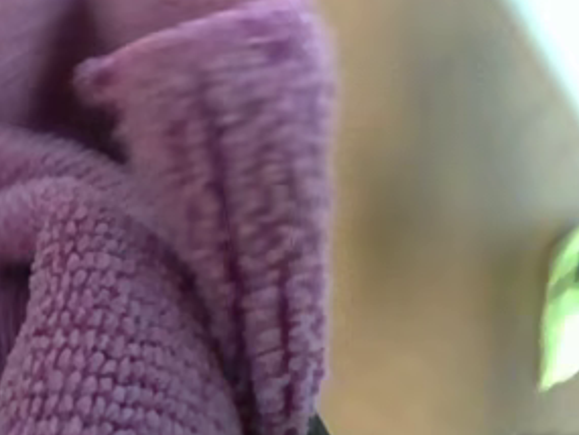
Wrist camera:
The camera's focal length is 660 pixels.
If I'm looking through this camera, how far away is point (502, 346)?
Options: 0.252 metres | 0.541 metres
0.541 metres
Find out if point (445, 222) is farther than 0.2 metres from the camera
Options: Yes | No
Yes
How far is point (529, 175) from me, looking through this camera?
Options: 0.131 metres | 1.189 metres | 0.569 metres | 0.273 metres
0.569 metres
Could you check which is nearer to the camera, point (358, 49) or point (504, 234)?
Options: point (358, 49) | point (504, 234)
point (358, 49)
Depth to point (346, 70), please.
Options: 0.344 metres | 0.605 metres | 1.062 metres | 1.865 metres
0.344 metres
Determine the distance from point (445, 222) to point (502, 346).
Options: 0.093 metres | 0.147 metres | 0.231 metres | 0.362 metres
0.147 metres
